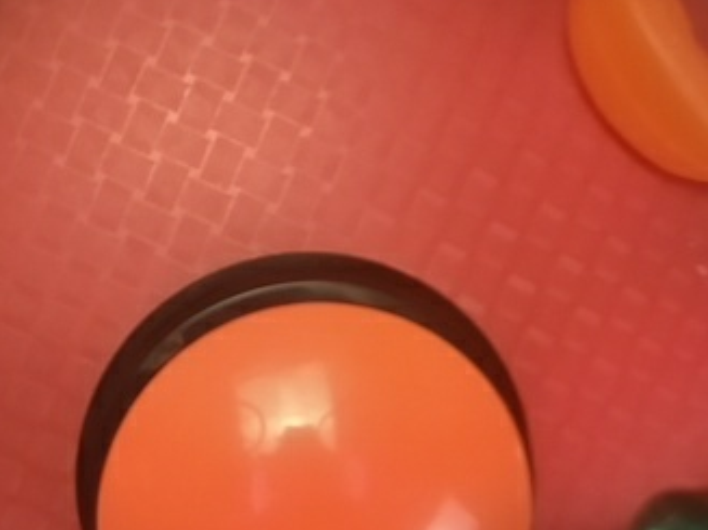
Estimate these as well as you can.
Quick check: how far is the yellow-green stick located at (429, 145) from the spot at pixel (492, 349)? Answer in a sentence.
This image doesn't seem to have a yellow-green stick in it.
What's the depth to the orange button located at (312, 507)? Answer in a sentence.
The orange button located at (312, 507) sits 105 mm from the camera.
